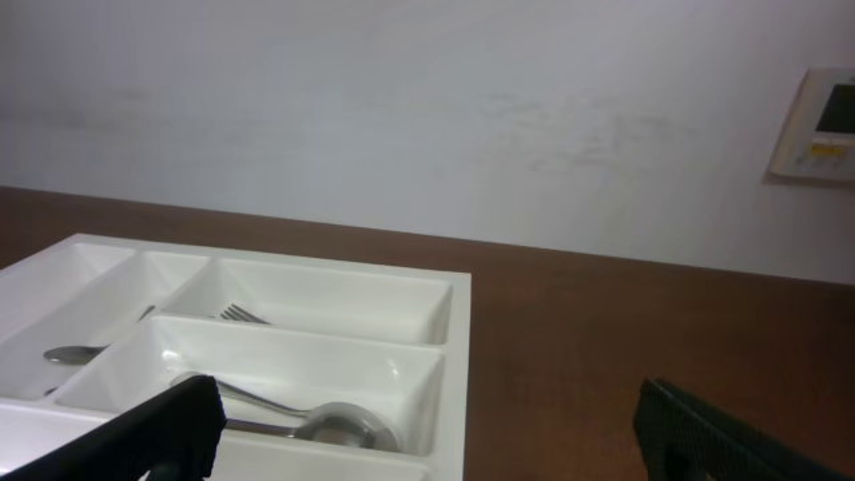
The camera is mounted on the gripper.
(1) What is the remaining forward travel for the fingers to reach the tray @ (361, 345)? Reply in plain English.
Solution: Only counting the approach direction, the tray is forward of the fingertip plane by 19.9 centimetres.
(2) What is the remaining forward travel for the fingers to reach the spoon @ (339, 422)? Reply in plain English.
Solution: Only counting the approach direction, the spoon @ (339, 422) is forward of the fingertip plane by 15.5 centimetres.
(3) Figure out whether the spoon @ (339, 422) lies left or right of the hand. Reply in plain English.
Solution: Relative to the gripper, the spoon @ (339, 422) is on the left.
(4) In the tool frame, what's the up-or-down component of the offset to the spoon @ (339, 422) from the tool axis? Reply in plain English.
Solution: Seen from the wrist camera, the spoon @ (339, 422) sits off the gripper axis vertically, at 17.8 centimetres down.
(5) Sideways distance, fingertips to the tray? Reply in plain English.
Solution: The lateral offset of the tray from the gripper fingertips is 4.9 centimetres to the left.
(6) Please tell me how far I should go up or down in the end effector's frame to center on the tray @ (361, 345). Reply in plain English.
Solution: The gripper's vertical error to the tray @ (361, 345), expressed in its own frame, is 14.3 centimetres down.
